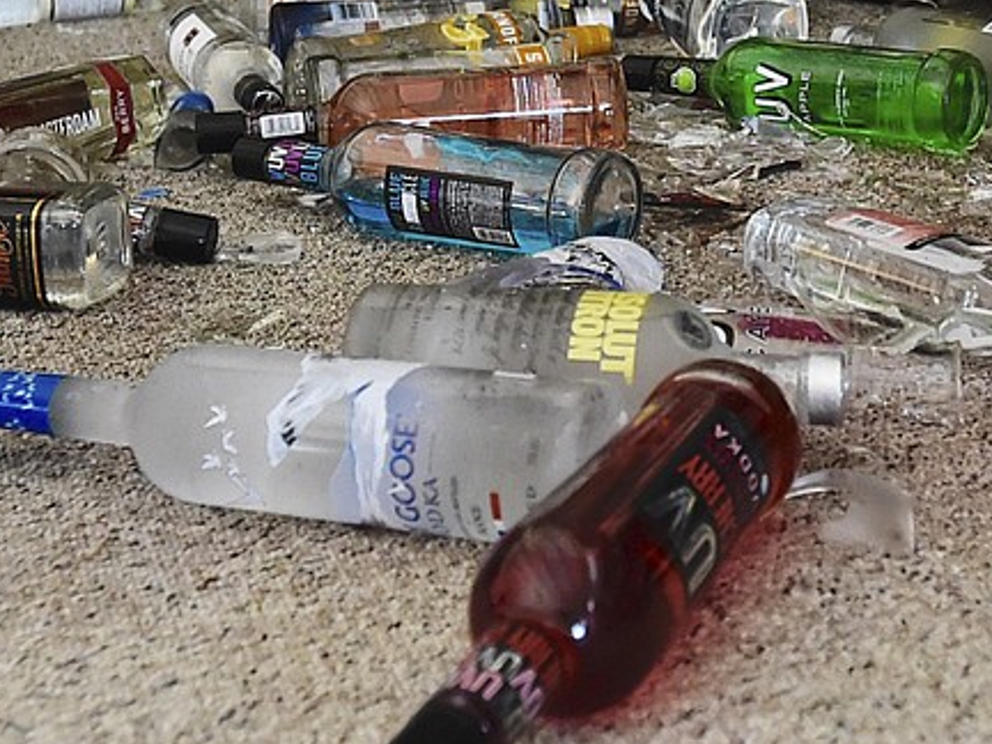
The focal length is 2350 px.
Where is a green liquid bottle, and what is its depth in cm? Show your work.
Position in the image: (837, 90)
Opposite edges: (625, 67), (986, 106)
Span in the image = sqrt((986 - 625)^2 + (106 - 67)^2) = 363 px
Physical span: about 26.1 cm
Distance from the camera = focal length * physical span / span in the image = 2350 * 26.1 / 363 = 169.0 cm
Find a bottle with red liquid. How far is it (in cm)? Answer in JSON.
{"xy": [593, 584], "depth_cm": 93.2}
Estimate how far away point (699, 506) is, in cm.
98.6
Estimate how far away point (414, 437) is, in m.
1.082
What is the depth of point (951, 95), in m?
1.653
